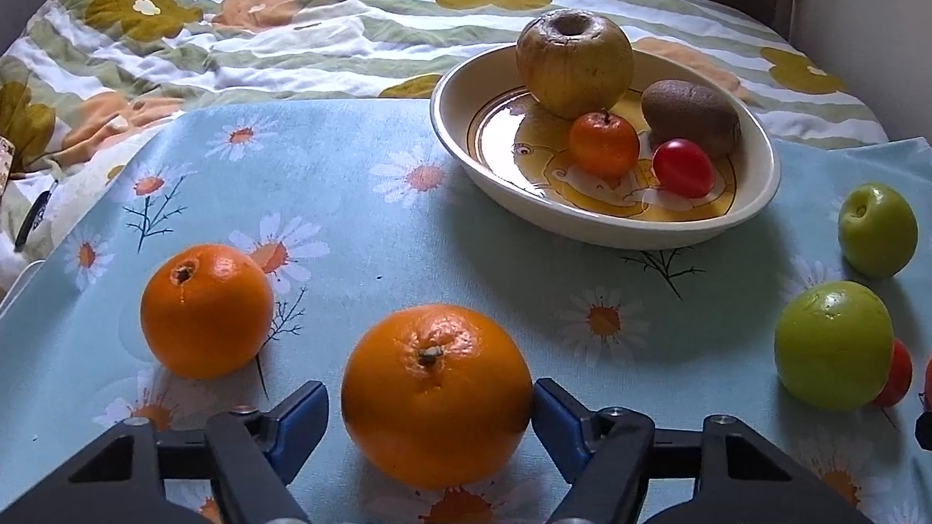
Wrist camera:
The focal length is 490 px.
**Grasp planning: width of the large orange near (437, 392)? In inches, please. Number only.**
2.2

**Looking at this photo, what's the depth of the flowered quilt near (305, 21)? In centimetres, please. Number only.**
94.2

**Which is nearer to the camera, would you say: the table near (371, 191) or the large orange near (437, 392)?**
large orange

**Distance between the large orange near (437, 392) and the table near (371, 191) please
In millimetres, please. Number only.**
161

